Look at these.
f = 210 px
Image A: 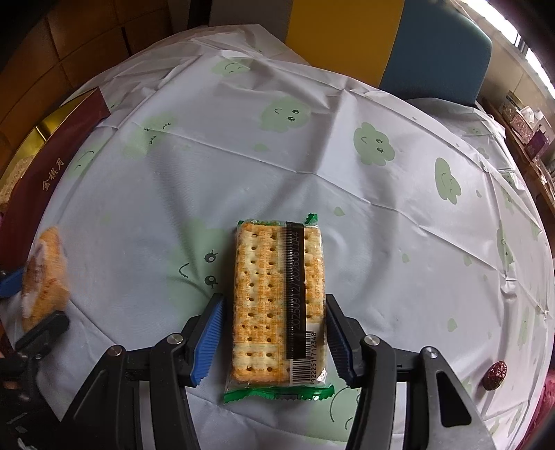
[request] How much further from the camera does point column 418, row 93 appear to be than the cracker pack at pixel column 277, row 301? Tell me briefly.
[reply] 37.7 cm farther.
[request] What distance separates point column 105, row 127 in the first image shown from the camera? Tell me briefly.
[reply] 17.6 cm, roughly.
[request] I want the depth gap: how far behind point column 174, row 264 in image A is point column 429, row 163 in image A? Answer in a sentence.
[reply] The gap is 5.1 cm.
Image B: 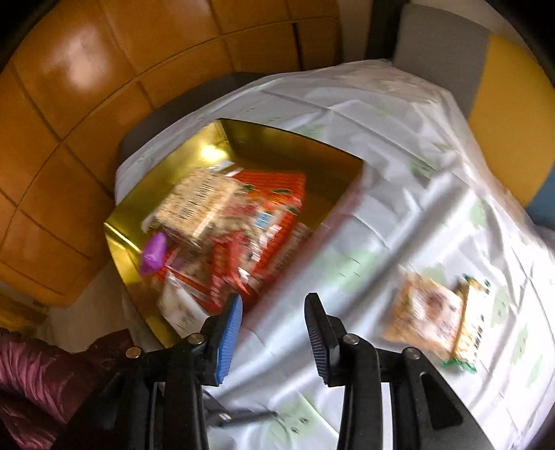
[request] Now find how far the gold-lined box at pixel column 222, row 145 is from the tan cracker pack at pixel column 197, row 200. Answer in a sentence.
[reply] It's about 14.4 cm.
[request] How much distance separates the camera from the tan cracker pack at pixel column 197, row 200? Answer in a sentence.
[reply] I'd estimate 24.7 cm.
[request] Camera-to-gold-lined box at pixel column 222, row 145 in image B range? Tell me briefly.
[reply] Roughly 33.4 cm.
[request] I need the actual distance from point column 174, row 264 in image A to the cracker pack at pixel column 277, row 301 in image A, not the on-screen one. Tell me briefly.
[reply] 6.8 cm or so.
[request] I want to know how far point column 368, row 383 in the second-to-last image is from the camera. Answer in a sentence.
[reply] The camera is 5.4 cm from point column 368, row 383 in the second-to-last image.
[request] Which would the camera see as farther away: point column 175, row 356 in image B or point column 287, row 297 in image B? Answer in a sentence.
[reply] Point column 287, row 297 in image B is further.
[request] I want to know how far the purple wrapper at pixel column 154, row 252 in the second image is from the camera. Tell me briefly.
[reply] Somewhere near 23.3 cm.
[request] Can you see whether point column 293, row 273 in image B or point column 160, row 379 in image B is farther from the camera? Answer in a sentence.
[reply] Point column 293, row 273 in image B, it's more distant.
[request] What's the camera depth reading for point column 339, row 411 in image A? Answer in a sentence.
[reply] The camera is 9.0 cm from point column 339, row 411 in image A.
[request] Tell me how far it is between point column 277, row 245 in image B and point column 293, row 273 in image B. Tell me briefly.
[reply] 3.8 cm
